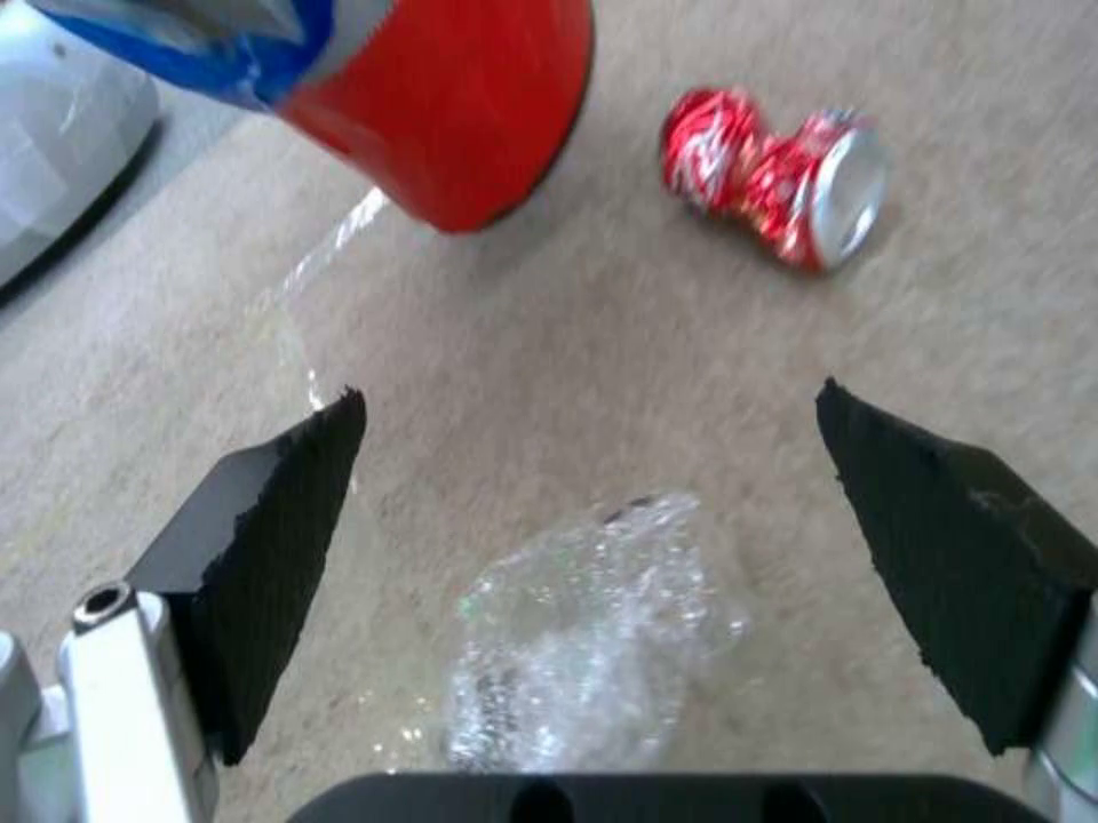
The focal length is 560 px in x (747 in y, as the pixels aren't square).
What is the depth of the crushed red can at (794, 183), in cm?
32.9
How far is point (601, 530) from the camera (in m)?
0.295
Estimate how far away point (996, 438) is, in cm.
24.1
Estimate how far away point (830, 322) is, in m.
0.300
